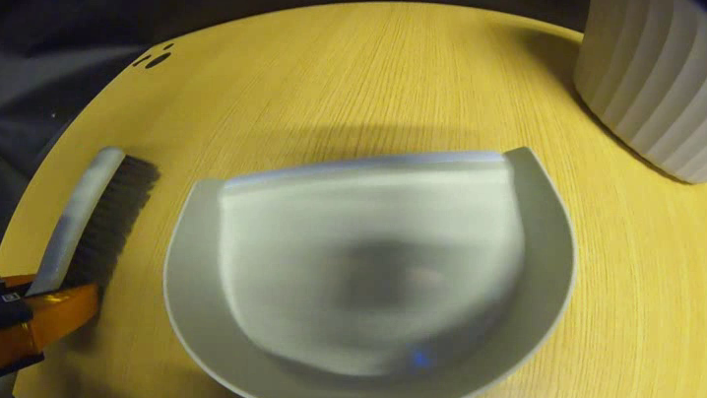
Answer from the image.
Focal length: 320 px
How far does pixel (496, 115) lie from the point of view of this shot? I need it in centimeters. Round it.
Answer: 18 centimeters
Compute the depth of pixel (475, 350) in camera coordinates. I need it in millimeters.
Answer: 121 millimeters
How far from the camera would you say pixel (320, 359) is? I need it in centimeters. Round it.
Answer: 13 centimeters
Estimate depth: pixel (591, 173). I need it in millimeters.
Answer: 152 millimeters
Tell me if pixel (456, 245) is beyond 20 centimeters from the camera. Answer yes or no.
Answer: No
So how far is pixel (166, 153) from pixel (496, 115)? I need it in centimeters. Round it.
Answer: 23 centimeters
